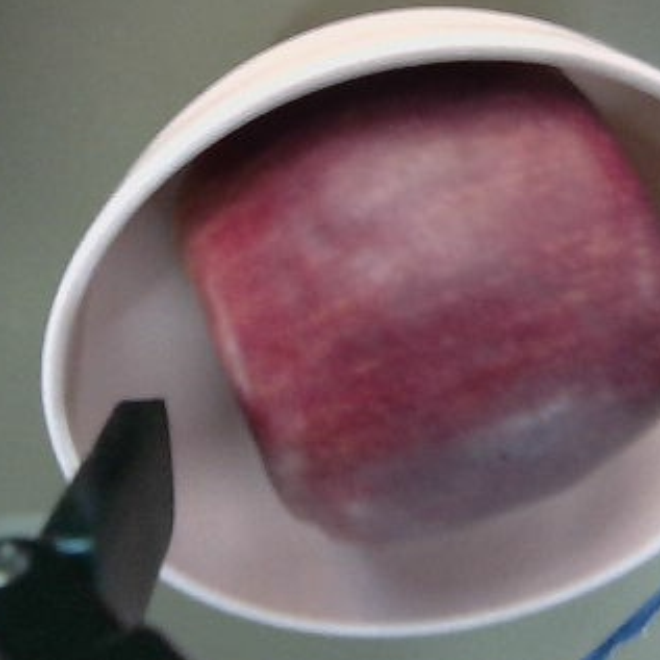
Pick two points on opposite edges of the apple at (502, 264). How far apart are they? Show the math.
Physical size ~ 6.9 cm
Edge pixels: (230, 378), (649, 203)
Apparent size = sqrt((649 - 230)**2 + (378 - 203)**2) = 454 px
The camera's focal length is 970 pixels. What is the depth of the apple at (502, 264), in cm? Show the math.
Depth = focal length * physical size / apparent size = 970 * 6.9 / 454 = 14.7 cm
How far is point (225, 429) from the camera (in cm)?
18.1
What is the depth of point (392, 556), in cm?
18.1
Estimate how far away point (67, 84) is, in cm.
17.6
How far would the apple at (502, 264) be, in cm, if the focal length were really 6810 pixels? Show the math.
Depth = focal length * physical size / apparent size = 6810 * 6.9 / 454 = 103.5 cm
